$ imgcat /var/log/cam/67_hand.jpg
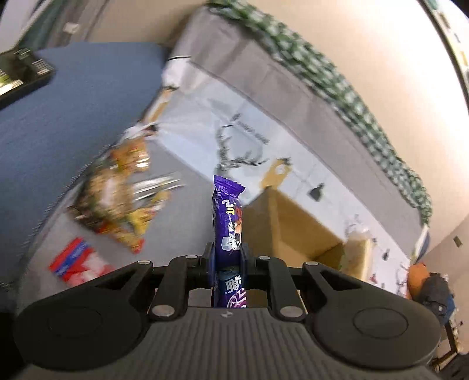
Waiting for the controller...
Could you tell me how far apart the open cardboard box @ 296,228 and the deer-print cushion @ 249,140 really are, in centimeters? about 30.1 cm
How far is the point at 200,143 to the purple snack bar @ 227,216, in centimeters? about 49.0 cm
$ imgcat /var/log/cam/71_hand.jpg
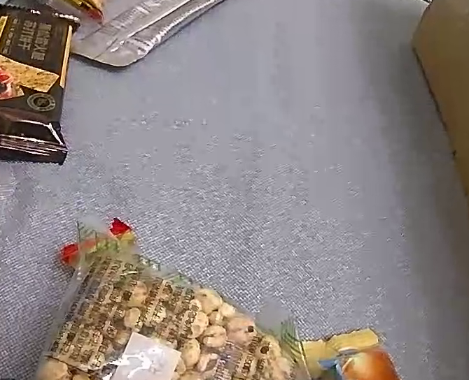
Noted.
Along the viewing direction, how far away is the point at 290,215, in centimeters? about 23.6 cm
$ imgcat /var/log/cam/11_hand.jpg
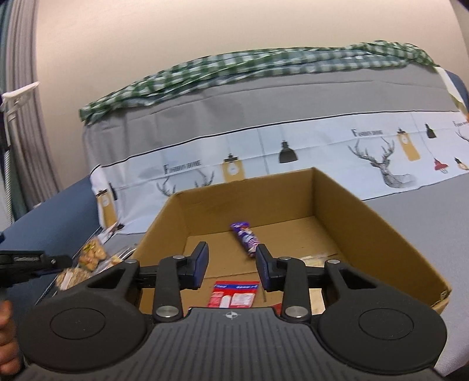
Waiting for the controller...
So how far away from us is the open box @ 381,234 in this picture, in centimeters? about 19.9 cm
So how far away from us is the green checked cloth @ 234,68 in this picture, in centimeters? about 62.4 cm
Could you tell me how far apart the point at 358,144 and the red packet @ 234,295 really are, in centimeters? about 59.4 cm
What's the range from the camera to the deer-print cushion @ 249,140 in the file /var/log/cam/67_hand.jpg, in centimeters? about 64.6 cm
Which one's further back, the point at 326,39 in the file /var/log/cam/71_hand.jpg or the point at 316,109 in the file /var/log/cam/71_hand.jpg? the point at 326,39 in the file /var/log/cam/71_hand.jpg
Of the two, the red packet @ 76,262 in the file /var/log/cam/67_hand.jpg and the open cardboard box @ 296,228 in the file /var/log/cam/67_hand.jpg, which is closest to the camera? the red packet
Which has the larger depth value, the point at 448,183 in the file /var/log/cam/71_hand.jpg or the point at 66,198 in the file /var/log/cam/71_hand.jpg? the point at 448,183 in the file /var/log/cam/71_hand.jpg
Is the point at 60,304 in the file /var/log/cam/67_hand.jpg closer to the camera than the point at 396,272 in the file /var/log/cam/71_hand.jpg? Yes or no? yes
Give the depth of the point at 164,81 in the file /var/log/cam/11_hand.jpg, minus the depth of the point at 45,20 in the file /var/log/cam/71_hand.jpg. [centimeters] 35.8 cm
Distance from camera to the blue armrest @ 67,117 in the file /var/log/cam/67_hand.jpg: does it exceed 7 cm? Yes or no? yes
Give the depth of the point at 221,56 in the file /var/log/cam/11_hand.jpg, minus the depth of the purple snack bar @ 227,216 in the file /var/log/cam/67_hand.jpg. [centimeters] 58.0 cm
